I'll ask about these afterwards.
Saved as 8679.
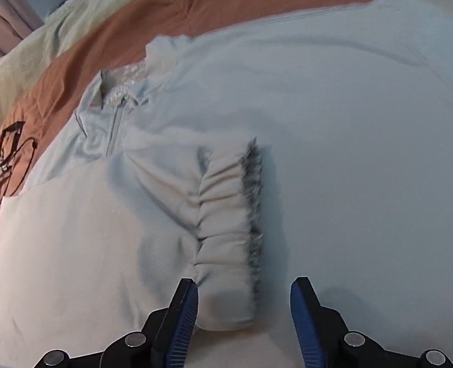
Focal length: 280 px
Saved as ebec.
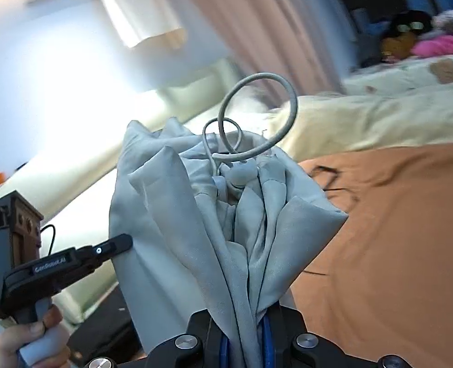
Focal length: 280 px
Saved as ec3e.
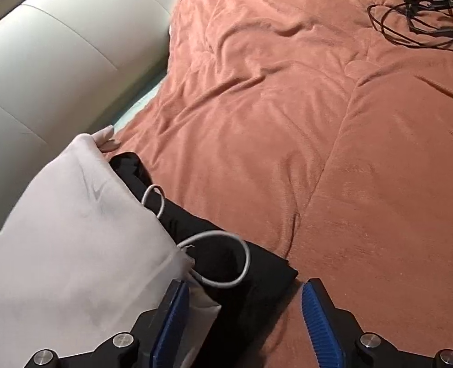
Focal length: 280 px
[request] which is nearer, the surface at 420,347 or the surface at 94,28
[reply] surface at 420,347
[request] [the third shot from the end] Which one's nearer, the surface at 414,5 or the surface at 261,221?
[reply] surface at 261,221
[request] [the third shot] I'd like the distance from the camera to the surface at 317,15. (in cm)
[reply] 40.9
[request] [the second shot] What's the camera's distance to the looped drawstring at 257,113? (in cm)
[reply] 156.5
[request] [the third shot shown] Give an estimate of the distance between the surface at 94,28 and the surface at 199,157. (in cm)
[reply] 45.7
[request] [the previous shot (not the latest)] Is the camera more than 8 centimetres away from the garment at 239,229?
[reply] yes
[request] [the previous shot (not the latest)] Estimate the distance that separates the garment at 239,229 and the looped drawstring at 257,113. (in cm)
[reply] 151.3
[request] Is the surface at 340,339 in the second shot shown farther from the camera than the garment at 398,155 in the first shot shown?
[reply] yes
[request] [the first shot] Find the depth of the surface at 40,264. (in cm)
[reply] 24.6
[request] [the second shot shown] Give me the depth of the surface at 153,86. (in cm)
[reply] 165.0
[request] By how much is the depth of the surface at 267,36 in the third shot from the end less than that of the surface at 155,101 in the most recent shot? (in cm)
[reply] 27.0
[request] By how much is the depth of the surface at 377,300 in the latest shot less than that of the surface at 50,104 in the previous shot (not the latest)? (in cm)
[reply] 105.6
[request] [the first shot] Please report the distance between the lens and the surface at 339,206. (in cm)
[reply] 14.9
